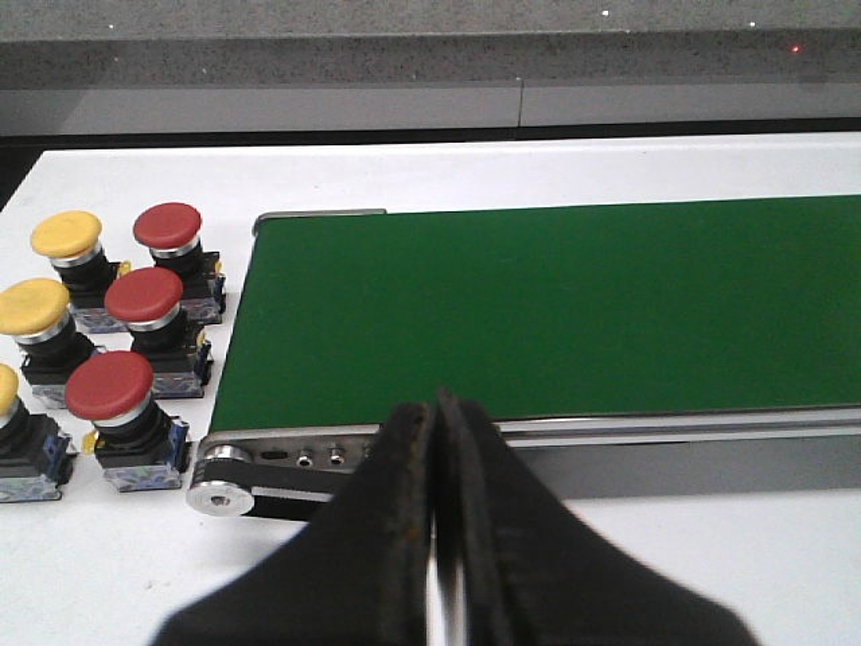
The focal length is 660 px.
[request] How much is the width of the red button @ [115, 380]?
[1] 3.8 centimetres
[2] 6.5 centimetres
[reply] 1
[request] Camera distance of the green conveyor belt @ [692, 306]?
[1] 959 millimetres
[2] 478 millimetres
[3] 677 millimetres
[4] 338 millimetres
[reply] 4
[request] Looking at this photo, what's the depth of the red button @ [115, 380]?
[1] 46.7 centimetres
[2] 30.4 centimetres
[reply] 2
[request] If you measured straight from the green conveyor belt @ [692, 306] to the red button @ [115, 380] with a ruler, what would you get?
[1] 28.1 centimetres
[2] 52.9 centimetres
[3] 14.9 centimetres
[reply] 1
